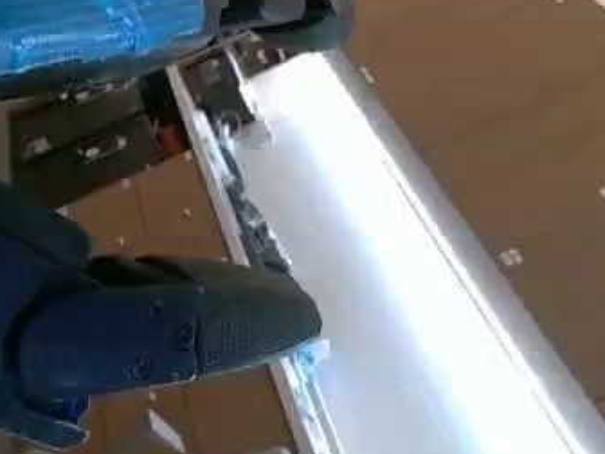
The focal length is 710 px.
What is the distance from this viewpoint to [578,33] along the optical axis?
2725 millimetres

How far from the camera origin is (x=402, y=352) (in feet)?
7.834

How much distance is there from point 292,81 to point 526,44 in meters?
1.174

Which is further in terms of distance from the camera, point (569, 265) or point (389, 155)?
point (389, 155)

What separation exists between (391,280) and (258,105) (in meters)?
1.296

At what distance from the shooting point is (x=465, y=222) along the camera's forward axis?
7.608 ft

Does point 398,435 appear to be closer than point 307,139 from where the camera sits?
Yes

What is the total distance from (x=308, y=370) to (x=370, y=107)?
110.8 centimetres

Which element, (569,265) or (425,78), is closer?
(569,265)

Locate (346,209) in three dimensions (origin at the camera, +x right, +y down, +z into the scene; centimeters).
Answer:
(17.0, -7.2, 286.9)

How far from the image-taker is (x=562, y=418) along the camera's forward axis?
197.5 cm

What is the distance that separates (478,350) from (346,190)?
0.896 meters

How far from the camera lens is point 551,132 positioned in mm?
2454

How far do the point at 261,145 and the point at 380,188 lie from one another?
659 mm

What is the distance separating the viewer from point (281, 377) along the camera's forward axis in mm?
2006

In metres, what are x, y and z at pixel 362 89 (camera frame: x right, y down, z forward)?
(0.245, -0.573, 2.946)

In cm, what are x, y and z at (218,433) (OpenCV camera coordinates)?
(-23.2, 56.2, 195.4)

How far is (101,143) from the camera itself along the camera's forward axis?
3023mm

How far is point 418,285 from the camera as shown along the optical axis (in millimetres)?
2538

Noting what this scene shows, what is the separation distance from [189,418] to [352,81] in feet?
5.379

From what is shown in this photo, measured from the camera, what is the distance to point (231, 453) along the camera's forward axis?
190.9cm
